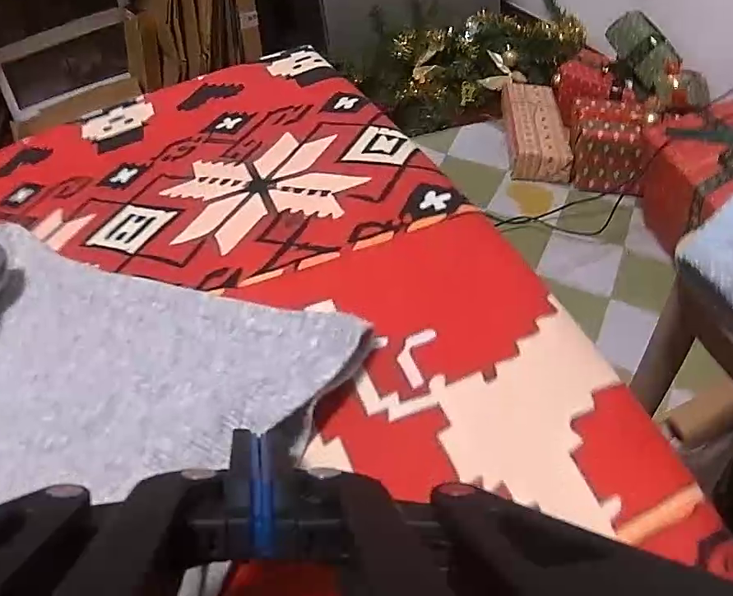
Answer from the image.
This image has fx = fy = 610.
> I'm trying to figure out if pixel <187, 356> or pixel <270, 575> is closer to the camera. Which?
pixel <270, 575>
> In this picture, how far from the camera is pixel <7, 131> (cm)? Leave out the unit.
148
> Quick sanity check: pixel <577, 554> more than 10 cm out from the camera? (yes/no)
no
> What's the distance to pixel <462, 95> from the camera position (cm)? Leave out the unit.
132
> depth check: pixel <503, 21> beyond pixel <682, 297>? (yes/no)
yes
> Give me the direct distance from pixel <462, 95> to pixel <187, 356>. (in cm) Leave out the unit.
125
